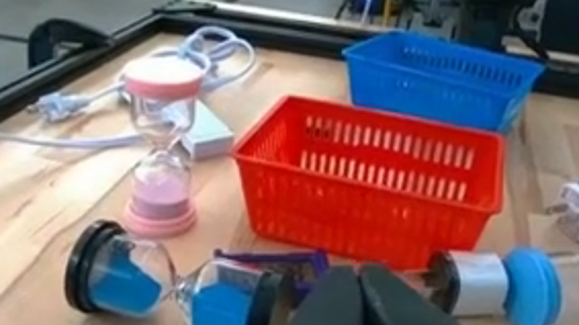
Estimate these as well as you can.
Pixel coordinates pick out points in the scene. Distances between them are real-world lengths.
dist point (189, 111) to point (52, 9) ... 387.9 cm.
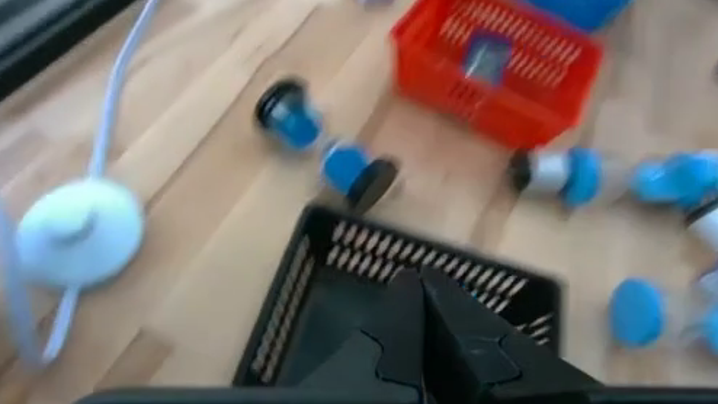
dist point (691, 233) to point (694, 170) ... 5.2 cm.
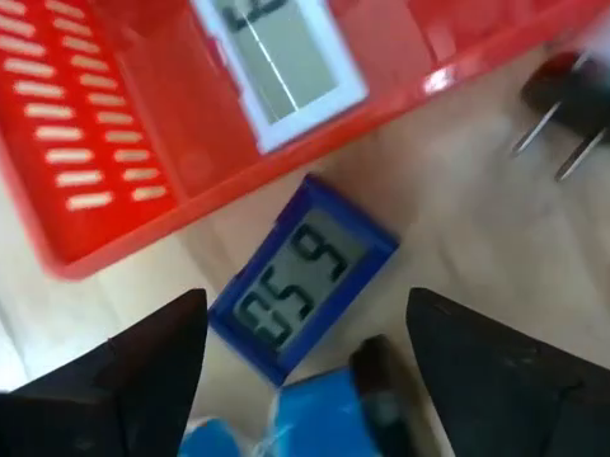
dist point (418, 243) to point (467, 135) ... 3.5 cm.
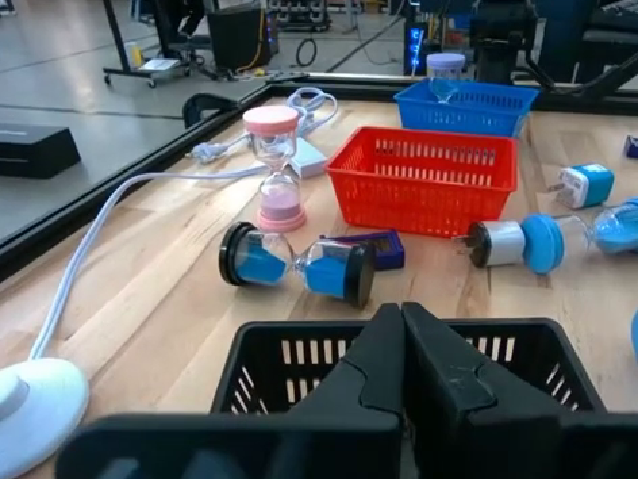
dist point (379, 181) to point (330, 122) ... 31.8 cm.
